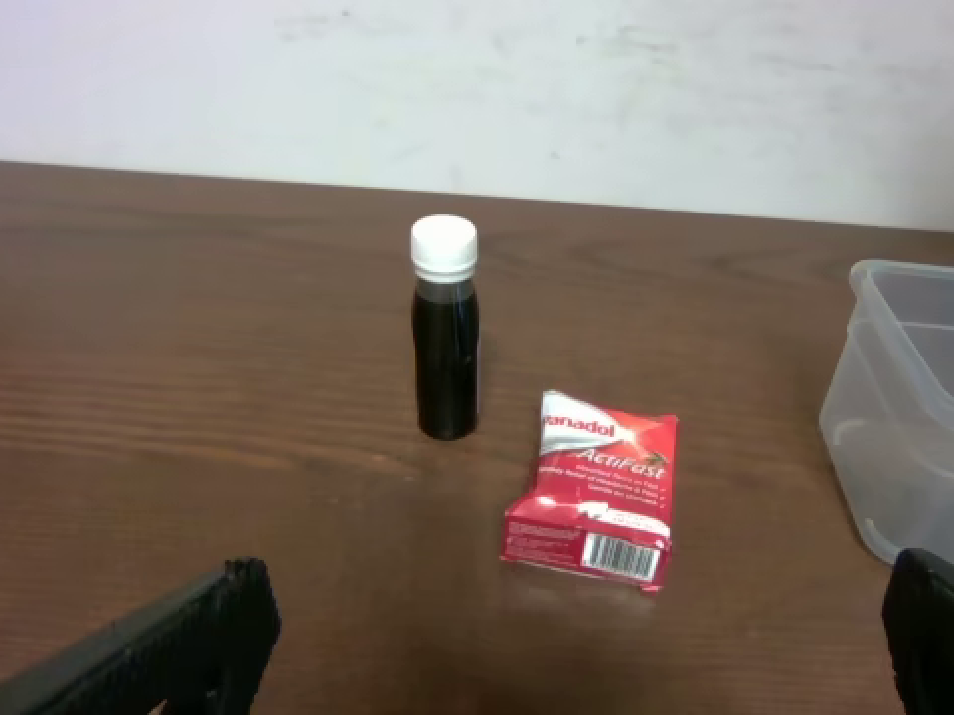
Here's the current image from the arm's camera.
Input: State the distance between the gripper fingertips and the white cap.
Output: 22.0 cm
